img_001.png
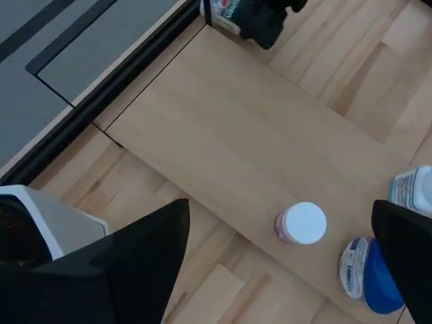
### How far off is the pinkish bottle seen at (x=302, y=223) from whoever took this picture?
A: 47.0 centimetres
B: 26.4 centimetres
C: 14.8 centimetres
B

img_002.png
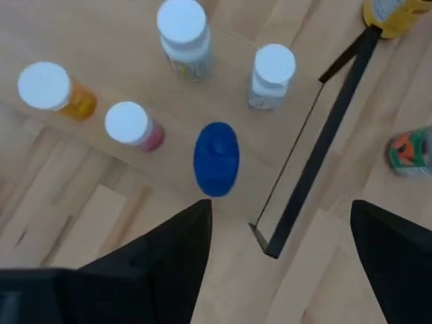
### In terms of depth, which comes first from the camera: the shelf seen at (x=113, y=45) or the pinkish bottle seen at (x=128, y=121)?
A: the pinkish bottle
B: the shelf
A

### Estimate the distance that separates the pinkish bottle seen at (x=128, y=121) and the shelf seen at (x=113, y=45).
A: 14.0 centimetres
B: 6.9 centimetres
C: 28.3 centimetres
A

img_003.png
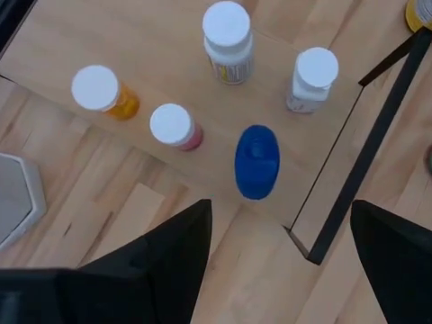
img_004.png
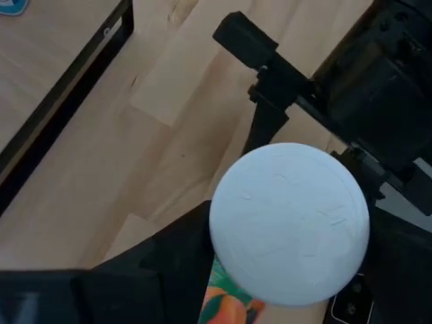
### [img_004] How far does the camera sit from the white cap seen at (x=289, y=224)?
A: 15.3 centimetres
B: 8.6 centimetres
B

